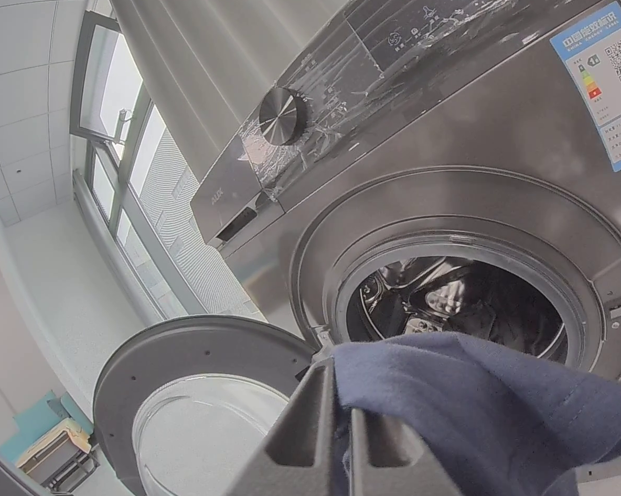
- How far is pixel (161, 315) from me, looking through this camera? Measure in millimetres. Return JSON.
- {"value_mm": 3235}
- Estimate the distance between the camera and pixel (214, 332). Measure in millimetres. Return JSON.
- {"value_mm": 390}
- Which of pixel (182, 51) or pixel (561, 70) is the shorter distance from the camera? Return JSON.
- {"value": "pixel (561, 70)"}
- Find the depth of pixel (191, 18). Measure in millimetres. Return JSON.
- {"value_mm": 862}
- farther from camera: pixel (173, 149) or pixel (498, 185)? Return JSON.
- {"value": "pixel (173, 149)"}
- Judging from the image, how far is pixel (173, 149) from pixel (161, 315)? Measure in millimetres. Return JSON.
- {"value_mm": 2311}
